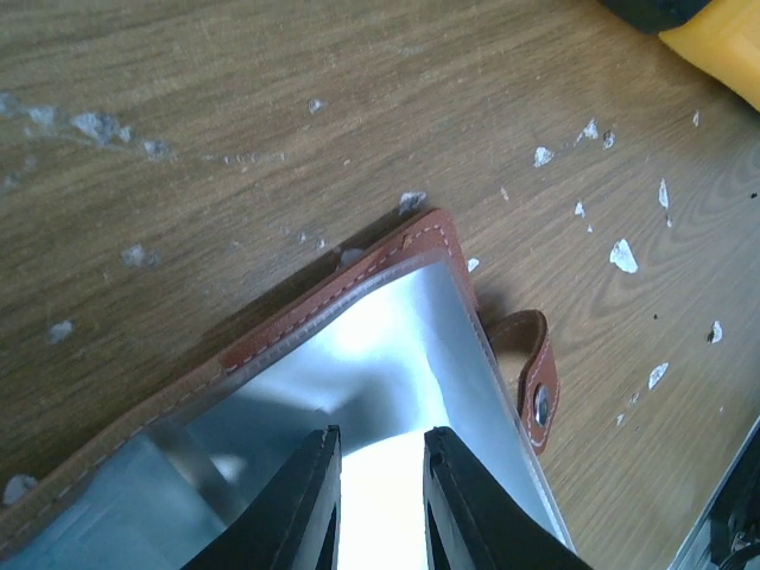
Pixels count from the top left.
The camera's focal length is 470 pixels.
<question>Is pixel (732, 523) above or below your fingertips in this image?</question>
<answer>Below.</answer>
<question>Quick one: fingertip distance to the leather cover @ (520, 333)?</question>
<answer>About 0.047 m.</answer>
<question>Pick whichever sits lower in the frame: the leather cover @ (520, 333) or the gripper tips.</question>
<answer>The gripper tips.</answer>
